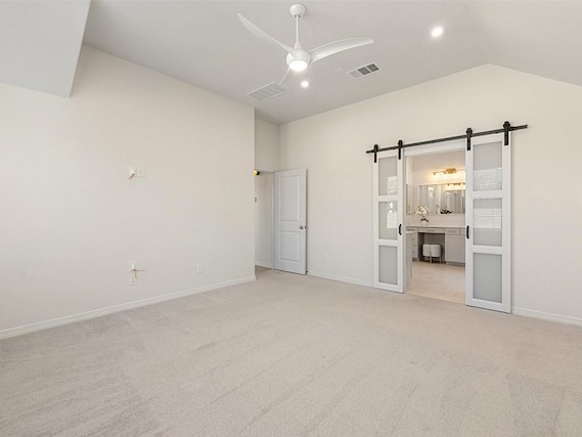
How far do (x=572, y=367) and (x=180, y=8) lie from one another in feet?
15.3

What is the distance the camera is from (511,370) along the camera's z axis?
2238 millimetres

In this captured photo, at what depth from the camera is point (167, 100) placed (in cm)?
420

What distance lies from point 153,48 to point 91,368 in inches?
136

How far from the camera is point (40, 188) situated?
10.4ft

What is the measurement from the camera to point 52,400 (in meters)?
1.94

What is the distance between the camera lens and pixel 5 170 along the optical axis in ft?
9.74

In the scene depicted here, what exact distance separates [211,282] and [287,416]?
3.26 m

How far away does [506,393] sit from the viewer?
196 cm

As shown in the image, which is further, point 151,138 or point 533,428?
point 151,138

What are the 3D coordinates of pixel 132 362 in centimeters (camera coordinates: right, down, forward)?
(-133, 121, 242)

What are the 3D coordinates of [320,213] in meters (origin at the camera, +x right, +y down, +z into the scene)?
(0.60, -0.10, 5.68)

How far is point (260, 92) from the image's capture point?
466cm

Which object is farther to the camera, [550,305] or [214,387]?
[550,305]

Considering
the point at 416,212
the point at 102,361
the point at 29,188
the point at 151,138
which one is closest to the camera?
the point at 102,361

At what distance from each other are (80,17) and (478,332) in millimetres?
4920

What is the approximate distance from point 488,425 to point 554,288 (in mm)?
2561

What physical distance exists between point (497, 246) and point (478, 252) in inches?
9.2

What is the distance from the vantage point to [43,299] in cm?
319

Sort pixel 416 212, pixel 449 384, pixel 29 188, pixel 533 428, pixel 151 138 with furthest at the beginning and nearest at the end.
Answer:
1. pixel 416 212
2. pixel 151 138
3. pixel 29 188
4. pixel 449 384
5. pixel 533 428

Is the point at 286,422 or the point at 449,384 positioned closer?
the point at 286,422

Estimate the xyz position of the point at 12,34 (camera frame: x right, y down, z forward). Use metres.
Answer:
(-2.43, -1.61, 2.54)

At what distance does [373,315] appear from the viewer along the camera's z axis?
3.50 metres
